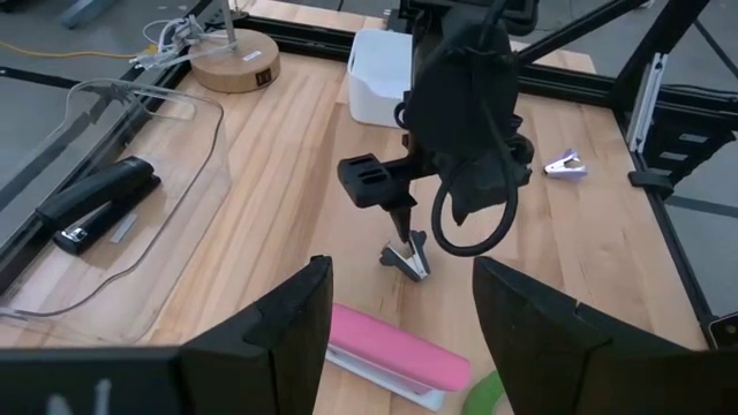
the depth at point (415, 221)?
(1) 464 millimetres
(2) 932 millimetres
(1) 464 millimetres
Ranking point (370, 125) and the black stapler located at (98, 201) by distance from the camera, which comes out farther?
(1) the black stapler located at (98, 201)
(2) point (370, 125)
(2) point (370, 125)
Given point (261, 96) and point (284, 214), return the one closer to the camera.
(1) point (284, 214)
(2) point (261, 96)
(1) point (284, 214)
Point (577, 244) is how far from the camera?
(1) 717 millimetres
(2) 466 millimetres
(2) 466 millimetres
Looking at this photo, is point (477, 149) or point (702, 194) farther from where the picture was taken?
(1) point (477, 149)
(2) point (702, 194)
(2) point (702, 194)
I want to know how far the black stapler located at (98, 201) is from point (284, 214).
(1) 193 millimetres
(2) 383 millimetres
(1) 193 millimetres
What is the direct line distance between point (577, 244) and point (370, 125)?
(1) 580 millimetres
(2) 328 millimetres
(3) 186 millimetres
(2) 328 millimetres
